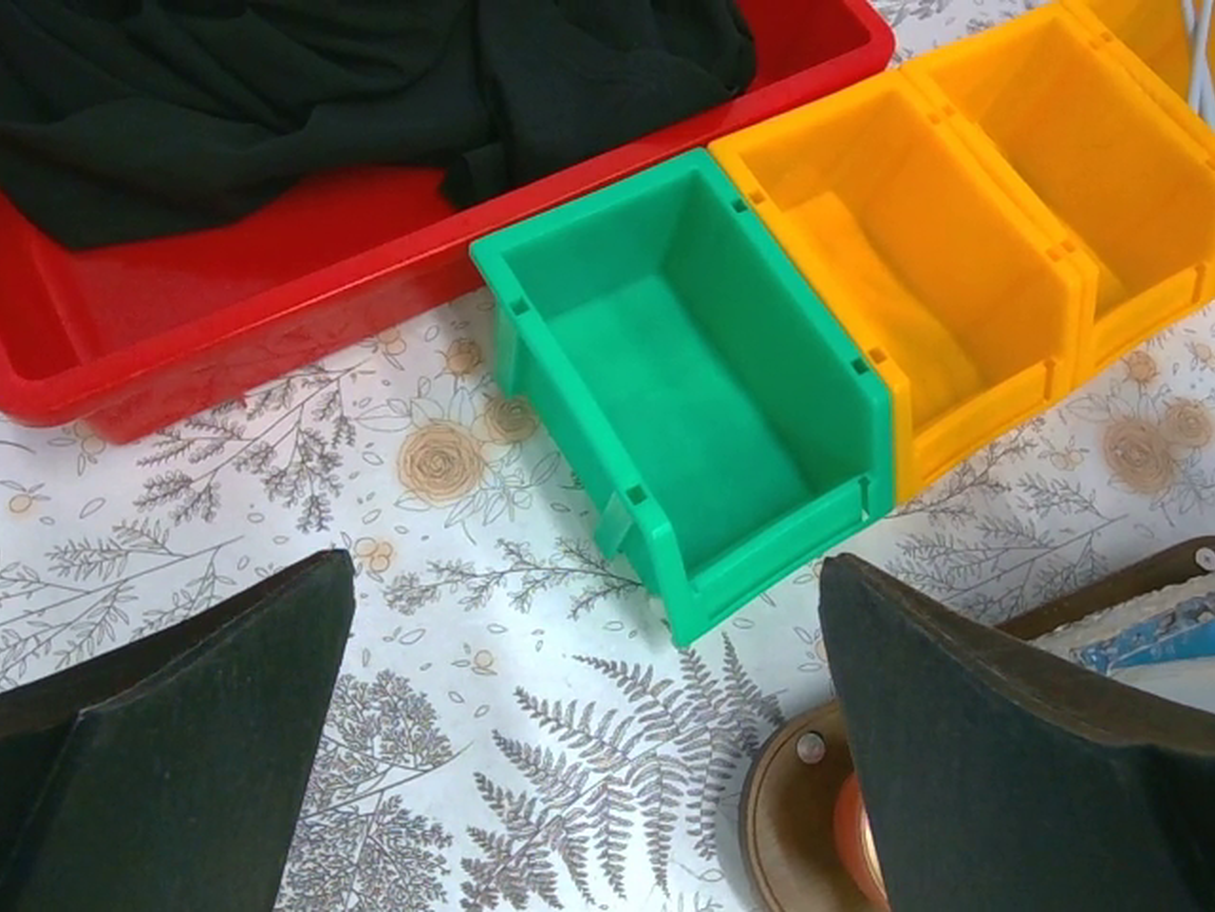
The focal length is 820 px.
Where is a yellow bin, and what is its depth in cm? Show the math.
Location: (955, 285)
Opposite edges: (839, 94), (1018, 423)
Size in the image = sqrt((1018 - 839)**2 + (423 - 94)**2) = 375 px
Actual size ~ 17.9 cm
Depth = focal length * actual size / size in the image = 820 * 17.9 / 375 = 39.1 cm
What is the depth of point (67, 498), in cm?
35.0
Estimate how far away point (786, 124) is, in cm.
37.8
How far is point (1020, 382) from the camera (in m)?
0.383
